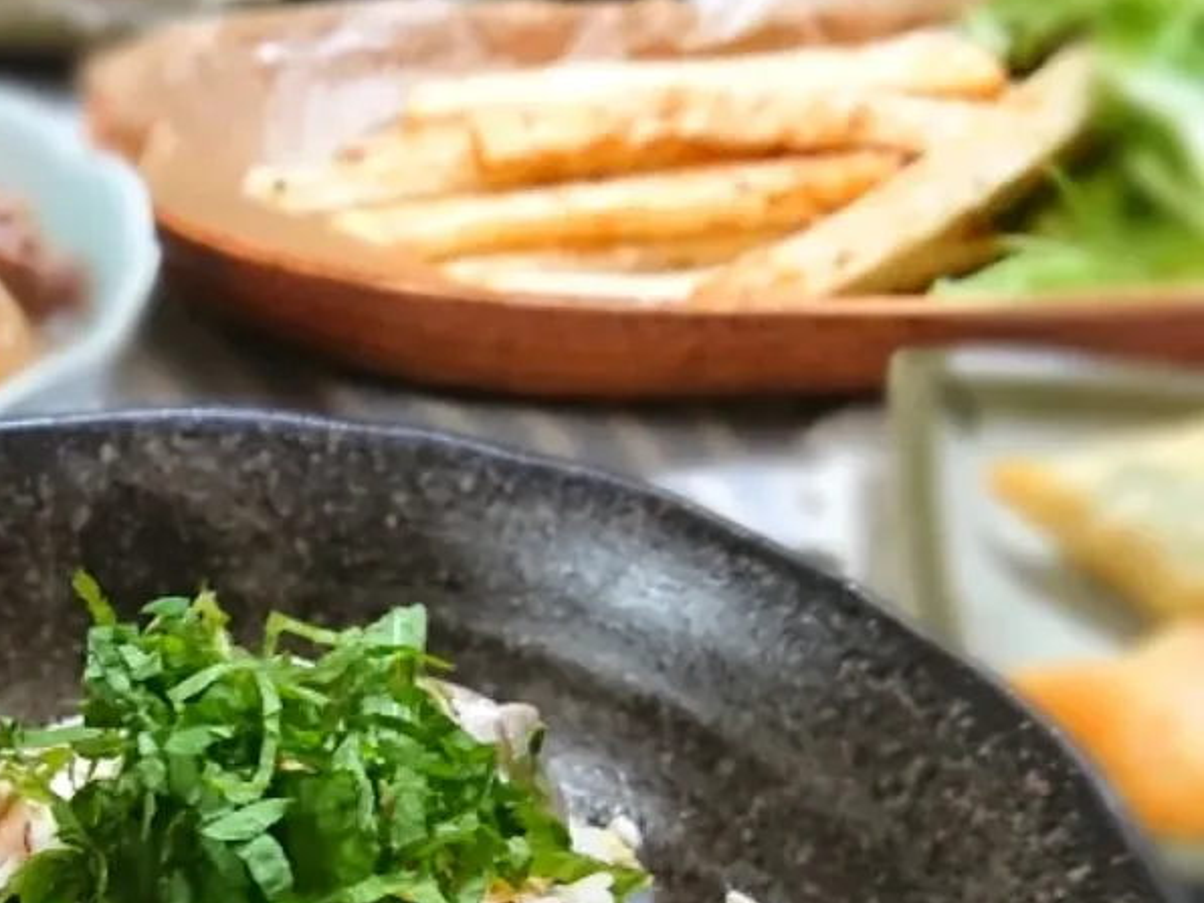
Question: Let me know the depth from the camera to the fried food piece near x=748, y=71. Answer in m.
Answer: Its depth is about 0.619 m.

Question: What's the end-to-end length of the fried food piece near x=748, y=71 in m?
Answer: around 0.112 m

